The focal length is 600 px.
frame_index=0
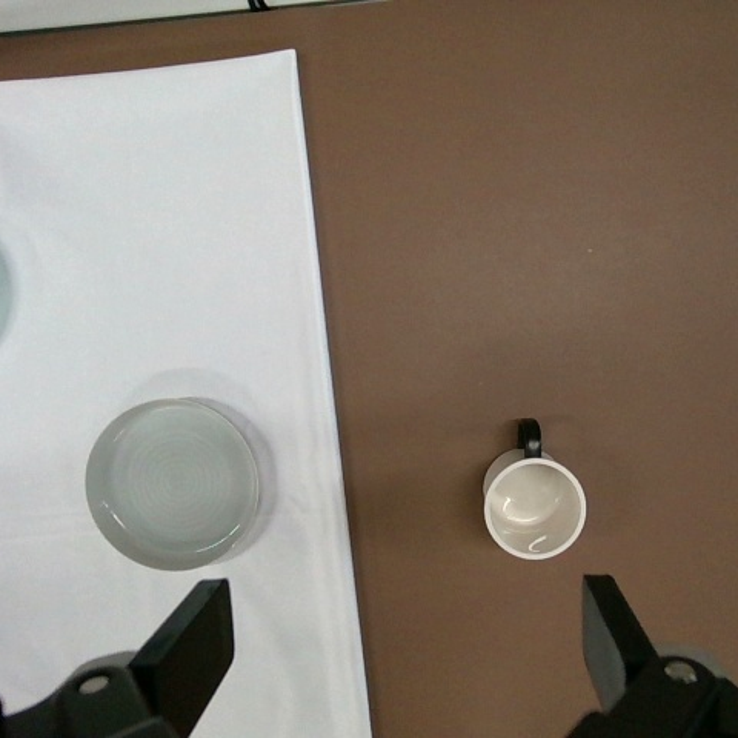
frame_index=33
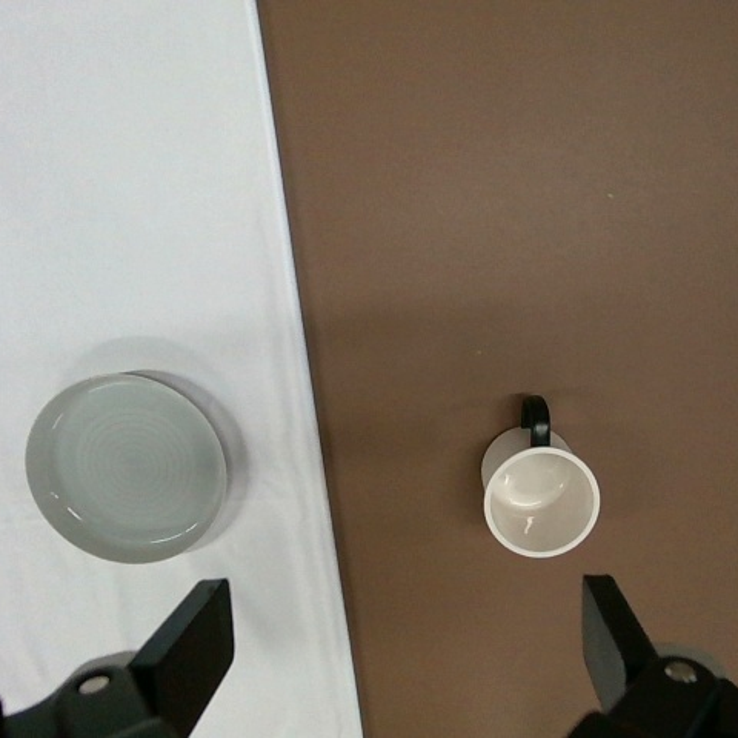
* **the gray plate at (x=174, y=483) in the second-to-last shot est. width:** 18.4 cm
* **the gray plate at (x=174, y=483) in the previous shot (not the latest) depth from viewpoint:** 63.2 cm
